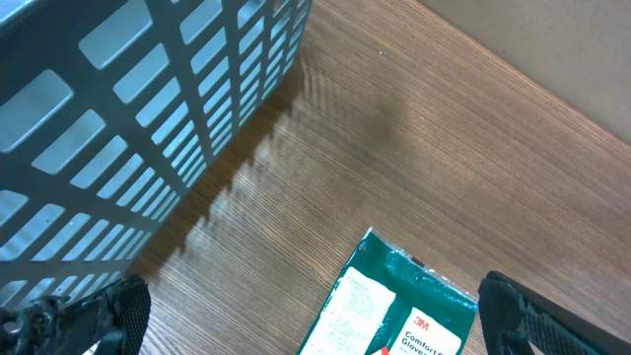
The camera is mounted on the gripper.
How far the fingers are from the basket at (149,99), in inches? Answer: ~4.4 in.
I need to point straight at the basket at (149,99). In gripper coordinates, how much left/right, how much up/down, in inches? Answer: Left: 2.9 in / up: 1.6 in.
